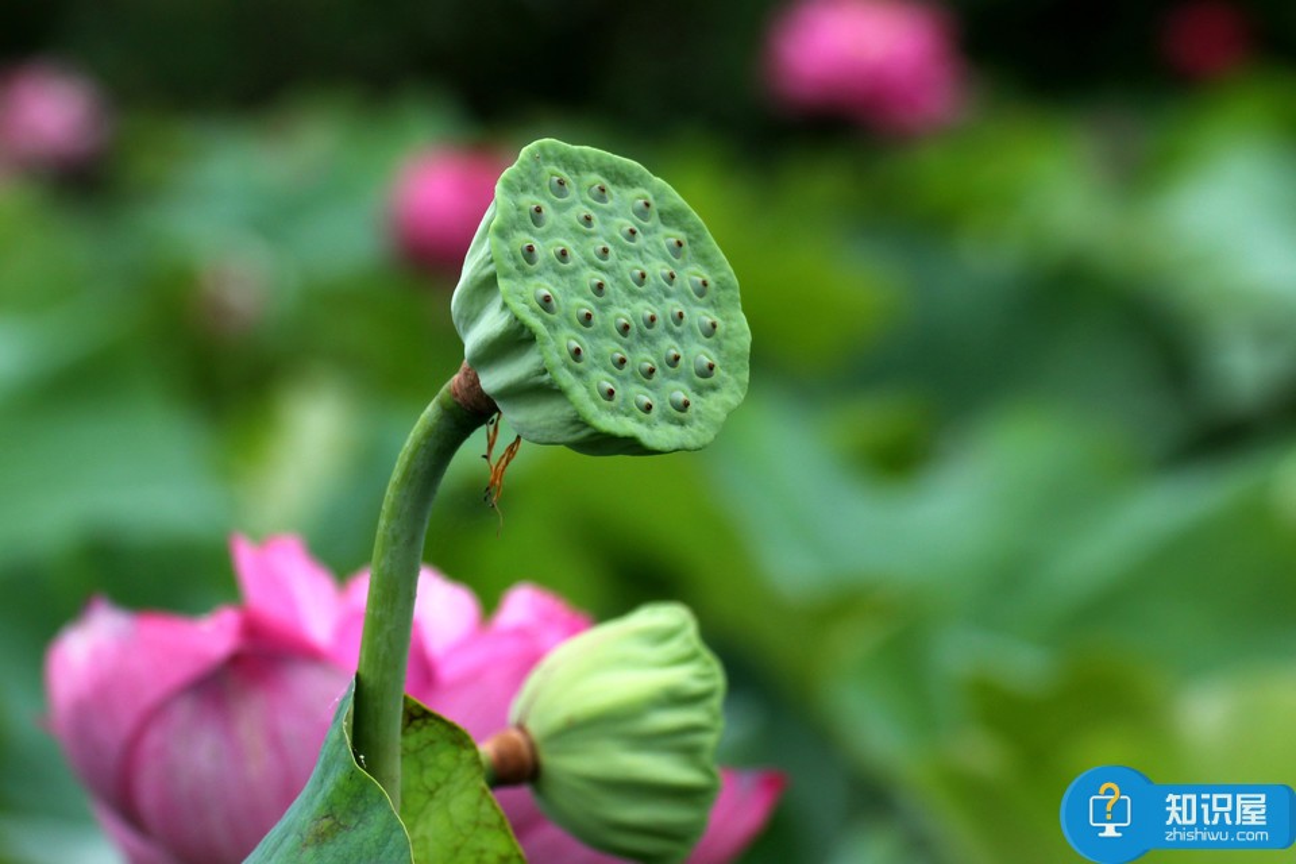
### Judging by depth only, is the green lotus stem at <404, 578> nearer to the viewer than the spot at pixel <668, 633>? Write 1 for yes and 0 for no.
1

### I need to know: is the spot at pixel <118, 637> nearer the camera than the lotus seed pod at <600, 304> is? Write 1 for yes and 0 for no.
0

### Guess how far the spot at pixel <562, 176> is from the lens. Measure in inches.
25.1

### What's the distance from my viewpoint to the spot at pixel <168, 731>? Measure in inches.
30.8

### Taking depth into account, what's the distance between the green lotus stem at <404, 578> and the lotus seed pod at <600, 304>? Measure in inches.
3.5

